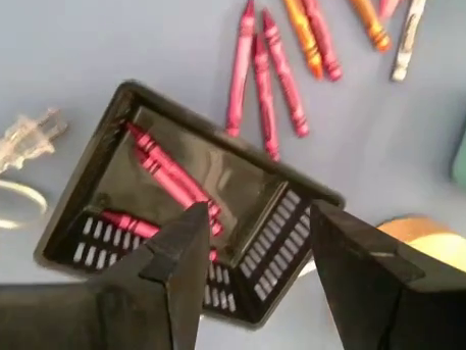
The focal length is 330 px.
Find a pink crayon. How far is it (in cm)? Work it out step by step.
Position in the image: (281, 64)
Endpoints: (264, 9), (304, 135)
Apparent span = sqrt((304 - 264)^2 + (135 - 9)^2) = 132 px
Real span ≈ 9.1 cm
Distance = focal length * real span / apparent span = 330 * 9.1 / 132 = 22.8 cm
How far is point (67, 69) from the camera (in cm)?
19.9
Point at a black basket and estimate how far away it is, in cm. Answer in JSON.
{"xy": [267, 195], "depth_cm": 25.7}
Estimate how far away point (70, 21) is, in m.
0.19
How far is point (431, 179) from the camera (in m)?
0.30
